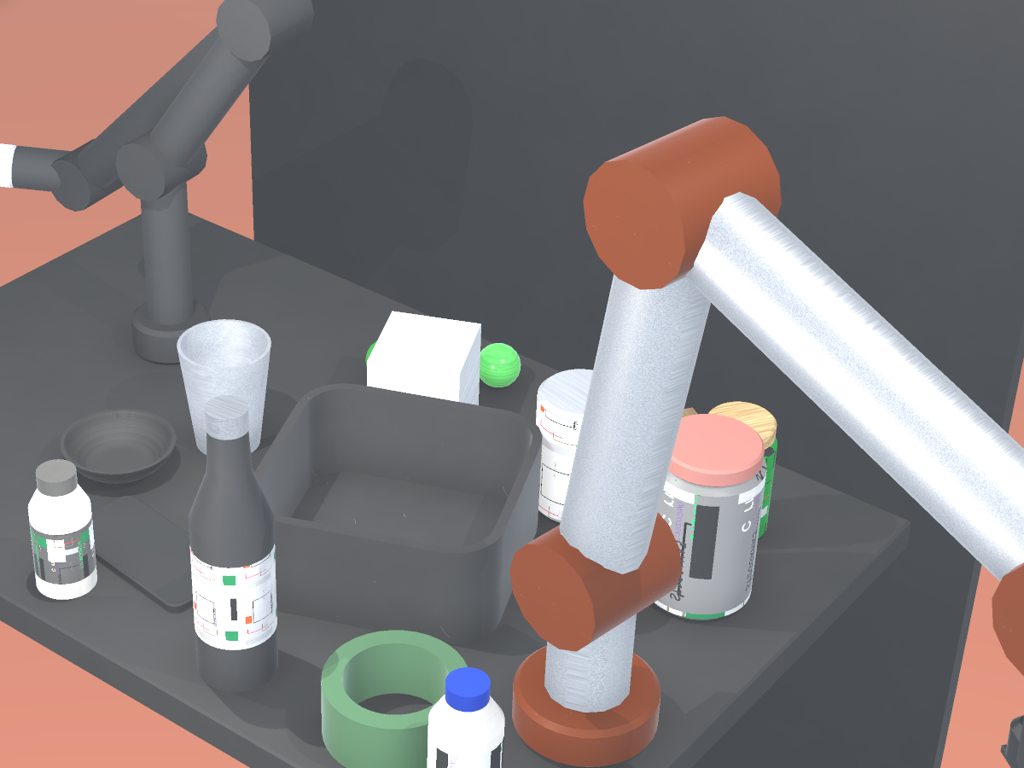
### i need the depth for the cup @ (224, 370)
1.73 m.

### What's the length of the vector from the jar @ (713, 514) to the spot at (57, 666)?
1.20 m.

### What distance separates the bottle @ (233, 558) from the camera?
1.48 m.

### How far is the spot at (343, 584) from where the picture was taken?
1.59 m.

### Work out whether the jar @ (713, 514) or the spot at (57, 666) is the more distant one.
The spot at (57, 666).

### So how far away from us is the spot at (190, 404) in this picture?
1.77 m.

